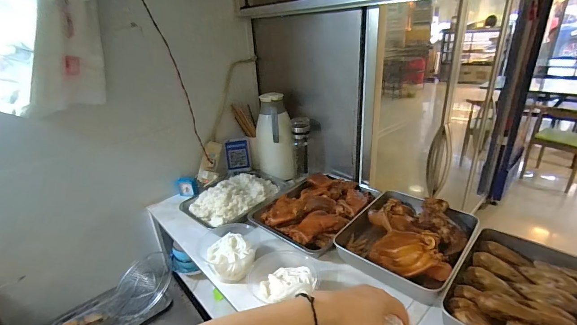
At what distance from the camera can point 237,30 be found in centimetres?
98.6

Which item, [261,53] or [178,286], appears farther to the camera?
[261,53]

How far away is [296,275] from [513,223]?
2.279m

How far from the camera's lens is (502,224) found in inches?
86.01

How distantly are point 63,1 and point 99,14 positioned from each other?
0.226ft

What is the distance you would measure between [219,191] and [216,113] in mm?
295

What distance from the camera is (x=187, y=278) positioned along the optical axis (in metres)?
0.981

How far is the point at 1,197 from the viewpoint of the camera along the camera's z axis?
75.9 centimetres

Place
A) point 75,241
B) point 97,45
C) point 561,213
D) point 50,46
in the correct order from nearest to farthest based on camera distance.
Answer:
point 50,46 → point 97,45 → point 75,241 → point 561,213

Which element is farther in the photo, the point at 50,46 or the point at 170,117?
the point at 170,117

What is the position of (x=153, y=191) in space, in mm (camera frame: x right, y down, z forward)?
(-515, 112, 1128)

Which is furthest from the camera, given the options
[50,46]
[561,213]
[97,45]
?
[561,213]

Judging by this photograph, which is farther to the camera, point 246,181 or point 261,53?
point 261,53

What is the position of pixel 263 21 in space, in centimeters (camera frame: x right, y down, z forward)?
(-8.7, -48.5, 101.8)

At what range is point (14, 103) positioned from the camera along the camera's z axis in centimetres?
62.4

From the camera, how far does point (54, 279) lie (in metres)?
0.876

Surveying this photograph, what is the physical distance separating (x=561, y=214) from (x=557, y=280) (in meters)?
2.047

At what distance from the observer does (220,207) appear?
831mm

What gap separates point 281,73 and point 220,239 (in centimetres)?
65.2

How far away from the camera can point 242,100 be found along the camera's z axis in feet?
3.499

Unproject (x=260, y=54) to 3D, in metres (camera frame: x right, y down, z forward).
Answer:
(-0.104, -0.399, 1.096)

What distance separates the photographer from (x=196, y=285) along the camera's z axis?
0.960 m

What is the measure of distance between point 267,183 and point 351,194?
0.282 meters
